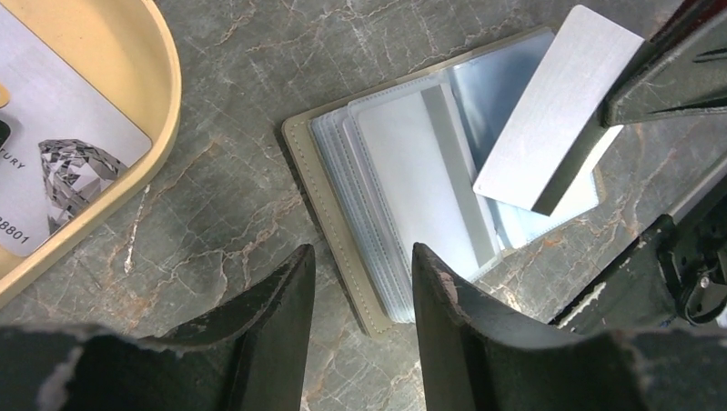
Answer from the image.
From the viewpoint of this shot, is the silver card @ (553,108) under 0.3 metres away? (Y/N)
Y
how far away is the open card holder @ (403,195) from the camera in this shot
Report lengths in meters.
0.164 metres
From this vantage point, how far off is the pale card @ (66,149)? Report lengths in meters.
0.127 metres
From the camera, how far is pixel (646,187)? Report lengths in meters.
0.255 metres
Distance of pixel (541,98) from the lens? Report lengths in meters.
0.167 metres
Say which is nearer to the lens: pixel (274,363) or pixel (693,17).
pixel (274,363)
Which would the camera see as farther away: pixel (702,75) or pixel (595,246)?
pixel (595,246)
